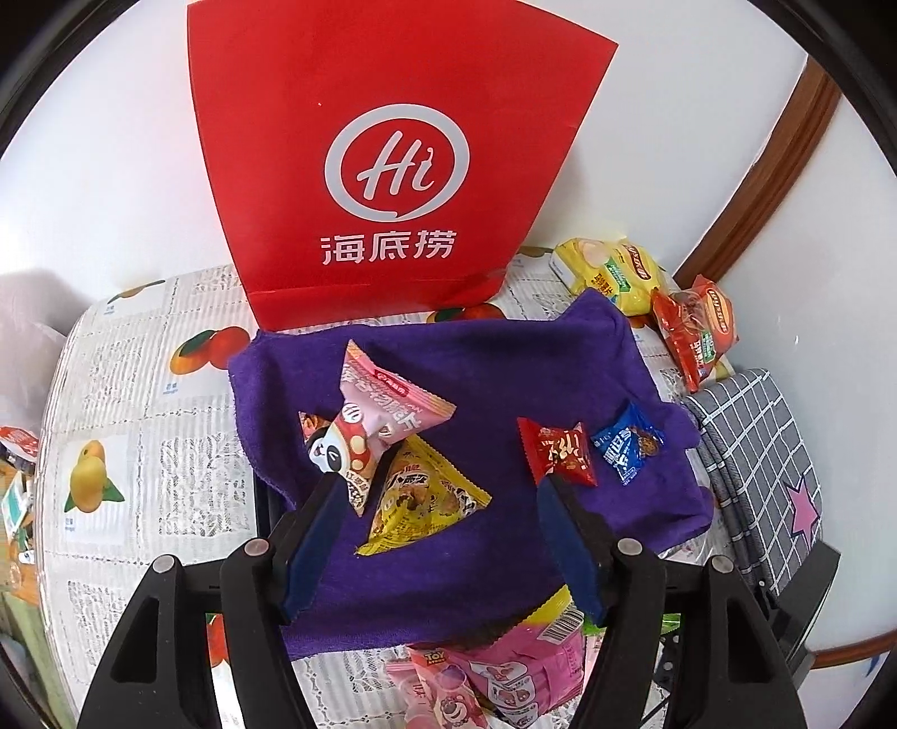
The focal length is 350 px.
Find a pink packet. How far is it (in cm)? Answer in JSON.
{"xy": [384, 408], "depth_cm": 19.2}
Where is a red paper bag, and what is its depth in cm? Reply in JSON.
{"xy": [384, 148], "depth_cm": 15.3}
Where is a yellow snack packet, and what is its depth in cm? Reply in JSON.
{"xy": [425, 494], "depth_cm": 17.7}
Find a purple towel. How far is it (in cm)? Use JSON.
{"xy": [484, 570], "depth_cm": 20.5}
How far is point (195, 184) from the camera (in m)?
0.21
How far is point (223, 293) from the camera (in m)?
0.29
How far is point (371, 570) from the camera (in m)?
0.19
